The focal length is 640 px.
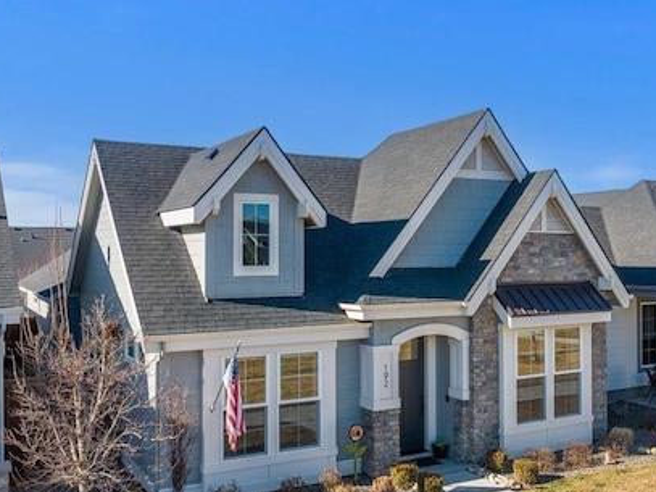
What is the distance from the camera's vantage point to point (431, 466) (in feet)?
47.7

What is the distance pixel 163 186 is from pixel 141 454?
620 centimetres

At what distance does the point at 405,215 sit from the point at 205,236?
493 centimetres

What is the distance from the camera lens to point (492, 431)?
48.9 ft

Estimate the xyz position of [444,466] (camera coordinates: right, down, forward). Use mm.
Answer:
(2659, 5049, 14505)

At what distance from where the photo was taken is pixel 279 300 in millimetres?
13944

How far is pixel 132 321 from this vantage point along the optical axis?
1334 centimetres

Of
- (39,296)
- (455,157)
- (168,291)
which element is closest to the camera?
(168,291)

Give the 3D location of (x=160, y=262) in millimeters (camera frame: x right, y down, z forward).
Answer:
(-3593, 345, 13739)

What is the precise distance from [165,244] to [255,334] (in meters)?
3.16

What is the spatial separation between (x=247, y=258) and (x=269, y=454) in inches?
161

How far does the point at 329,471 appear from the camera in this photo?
41.2 feet

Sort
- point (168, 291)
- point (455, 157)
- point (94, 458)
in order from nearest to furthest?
1. point (94, 458)
2. point (168, 291)
3. point (455, 157)

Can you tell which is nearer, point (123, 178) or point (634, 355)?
point (123, 178)

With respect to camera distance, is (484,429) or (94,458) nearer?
(94,458)

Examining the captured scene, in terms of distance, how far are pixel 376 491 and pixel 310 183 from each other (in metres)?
9.41

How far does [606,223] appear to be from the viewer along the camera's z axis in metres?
24.8

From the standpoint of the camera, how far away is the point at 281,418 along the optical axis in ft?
43.4

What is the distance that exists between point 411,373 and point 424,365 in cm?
40

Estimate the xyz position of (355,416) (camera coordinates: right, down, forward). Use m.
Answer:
(0.61, 3.79, 14.11)

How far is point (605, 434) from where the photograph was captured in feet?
54.3

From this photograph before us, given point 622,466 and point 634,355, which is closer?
point 622,466

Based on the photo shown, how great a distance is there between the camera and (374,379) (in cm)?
1375
